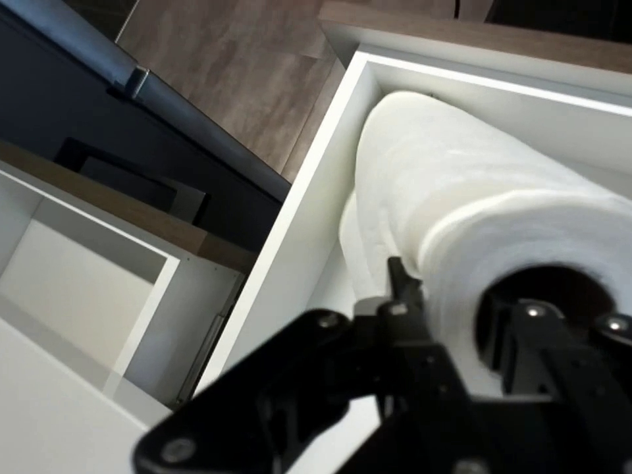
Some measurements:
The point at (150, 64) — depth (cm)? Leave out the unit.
171
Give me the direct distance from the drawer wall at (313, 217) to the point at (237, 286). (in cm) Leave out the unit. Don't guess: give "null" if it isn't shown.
12
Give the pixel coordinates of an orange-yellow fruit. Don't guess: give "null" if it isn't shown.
null
